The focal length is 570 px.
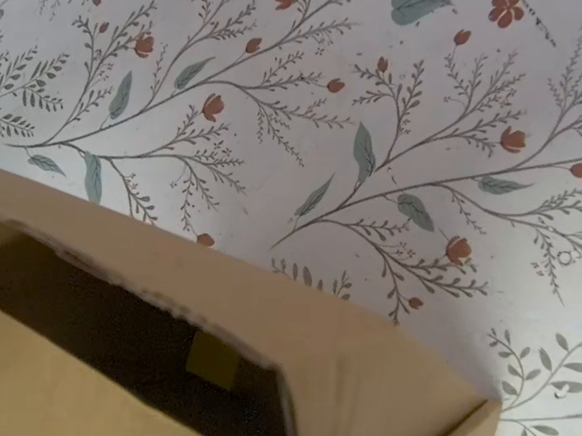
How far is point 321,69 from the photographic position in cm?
30.7

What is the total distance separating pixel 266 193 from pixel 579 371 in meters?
0.172

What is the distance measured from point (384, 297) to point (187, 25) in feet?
0.671

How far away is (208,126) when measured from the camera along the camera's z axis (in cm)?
34.0

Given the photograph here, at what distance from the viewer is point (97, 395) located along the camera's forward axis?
0.494 feet

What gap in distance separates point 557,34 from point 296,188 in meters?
0.147

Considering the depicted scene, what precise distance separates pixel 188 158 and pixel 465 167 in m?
0.166

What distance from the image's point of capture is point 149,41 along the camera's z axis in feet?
1.224

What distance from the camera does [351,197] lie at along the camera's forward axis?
0.290 metres

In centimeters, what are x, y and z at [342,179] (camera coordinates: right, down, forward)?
(2.8, -2.0, 29.3)

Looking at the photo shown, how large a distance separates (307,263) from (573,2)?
174mm

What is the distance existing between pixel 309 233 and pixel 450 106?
0.094 meters

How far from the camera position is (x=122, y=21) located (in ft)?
1.270

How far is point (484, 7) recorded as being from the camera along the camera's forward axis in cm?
26.7

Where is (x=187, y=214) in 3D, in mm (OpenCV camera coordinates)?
(-59, -4, 339)

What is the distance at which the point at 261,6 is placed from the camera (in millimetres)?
332

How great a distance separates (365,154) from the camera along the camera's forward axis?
0.949ft

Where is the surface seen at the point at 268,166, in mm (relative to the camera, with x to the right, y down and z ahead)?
(-11, -28, 316)
